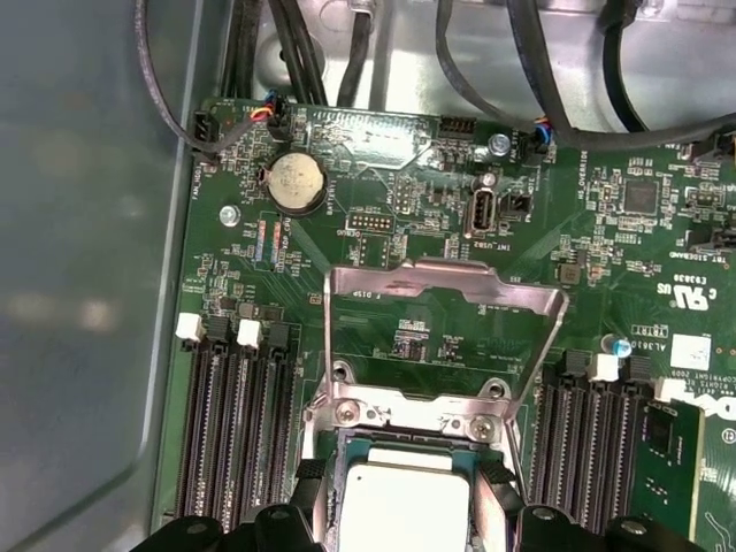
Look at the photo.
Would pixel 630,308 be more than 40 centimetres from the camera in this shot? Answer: no
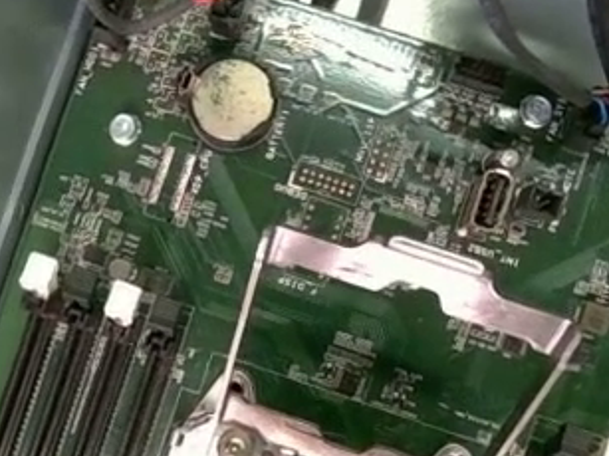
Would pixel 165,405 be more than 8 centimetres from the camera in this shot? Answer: yes
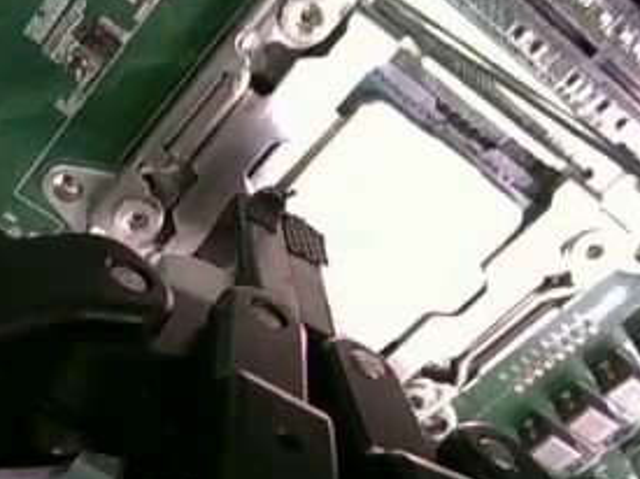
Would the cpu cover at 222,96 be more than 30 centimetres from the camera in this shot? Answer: no
